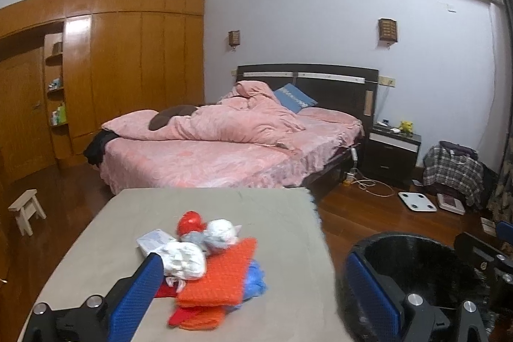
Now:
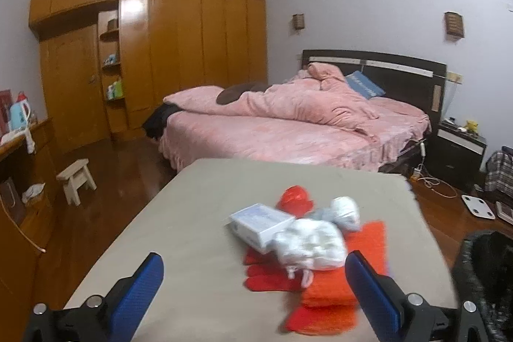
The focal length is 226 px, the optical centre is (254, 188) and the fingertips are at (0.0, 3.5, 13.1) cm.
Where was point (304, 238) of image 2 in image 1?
[172, 256]
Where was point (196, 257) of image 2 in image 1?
[113, 274]
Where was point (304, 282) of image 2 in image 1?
[177, 289]
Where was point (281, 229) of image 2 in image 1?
[159, 250]
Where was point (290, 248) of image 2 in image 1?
[165, 264]
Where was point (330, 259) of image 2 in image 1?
[191, 271]
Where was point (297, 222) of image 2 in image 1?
[167, 244]
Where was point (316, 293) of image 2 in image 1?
[183, 297]
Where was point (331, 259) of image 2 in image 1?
[192, 272]
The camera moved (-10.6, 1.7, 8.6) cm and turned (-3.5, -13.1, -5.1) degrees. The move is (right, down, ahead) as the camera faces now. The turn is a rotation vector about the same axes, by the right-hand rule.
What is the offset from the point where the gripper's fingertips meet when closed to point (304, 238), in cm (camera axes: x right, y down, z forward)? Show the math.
Match in image 1: (172, 256)
Lens distortion: too large to triangulate
Estimated depth ≈ 23.1 cm
Right of the camera ≈ 5.3 cm
Down from the camera ≈ 5.3 cm
From the fingertips = (right, down, depth) - fingertips = (5.3, 5.3, 23.1) - (0.0, 3.5, 13.1) = (5.3, 1.8, 10.0) cm
Would the fingertips close on that exact spot? no
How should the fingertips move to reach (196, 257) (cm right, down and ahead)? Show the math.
Match in image 1: (113, 274)
Lens distortion: too large to triangulate
Estimated depth ≈ 31.8 cm
Right of the camera ≈ -8.6 cm
Down from the camera ≈ 10.2 cm
From the fingertips = (right, down, depth) - fingertips = (-8.6, 10.2, 31.8) - (0.0, 3.5, 13.1) = (-8.6, 6.7, 18.7) cm
Would the fingertips close on that exact spot? no
